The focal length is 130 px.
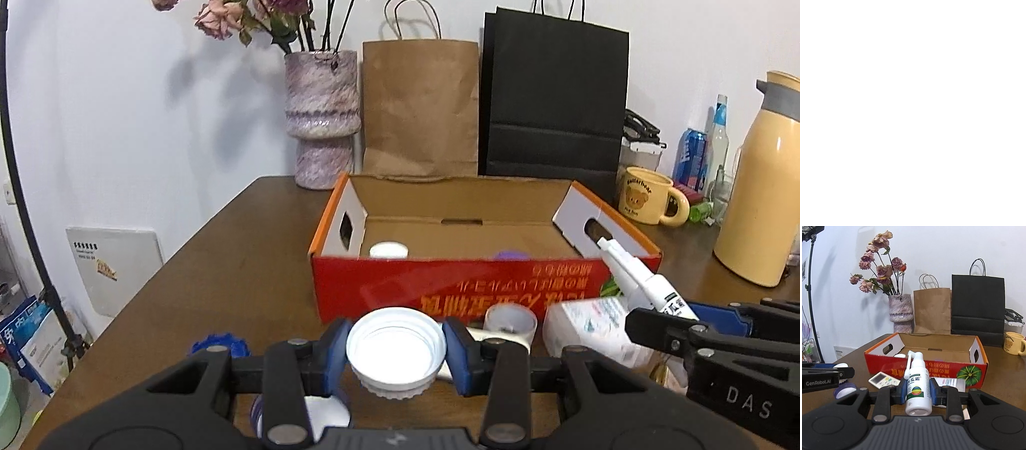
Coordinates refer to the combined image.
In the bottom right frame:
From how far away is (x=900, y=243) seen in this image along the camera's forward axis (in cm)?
64.6

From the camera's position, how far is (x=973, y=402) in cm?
6.8

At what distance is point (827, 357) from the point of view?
135.1 centimetres

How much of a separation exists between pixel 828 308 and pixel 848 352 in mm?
506

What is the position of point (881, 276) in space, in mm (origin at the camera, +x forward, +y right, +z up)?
(537, -149, 289)

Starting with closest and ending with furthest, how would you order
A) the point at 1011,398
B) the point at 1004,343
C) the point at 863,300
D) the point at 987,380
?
the point at 1011,398 < the point at 987,380 < the point at 1004,343 < the point at 863,300

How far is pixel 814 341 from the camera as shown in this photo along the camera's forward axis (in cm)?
136.1

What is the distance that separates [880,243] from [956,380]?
0.539 meters

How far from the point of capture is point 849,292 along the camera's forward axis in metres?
0.910

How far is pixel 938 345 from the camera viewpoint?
50.5 centimetres

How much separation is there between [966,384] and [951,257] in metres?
0.632

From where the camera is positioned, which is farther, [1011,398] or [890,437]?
[1011,398]

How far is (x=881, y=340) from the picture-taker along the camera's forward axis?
71.1 cm

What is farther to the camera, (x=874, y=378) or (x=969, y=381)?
(x=874, y=378)

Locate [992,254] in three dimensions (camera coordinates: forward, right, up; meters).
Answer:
(0.478, 0.404, 0.460)

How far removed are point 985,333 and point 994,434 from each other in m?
0.572

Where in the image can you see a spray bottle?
[918, 385]

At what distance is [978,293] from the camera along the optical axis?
1.618 feet
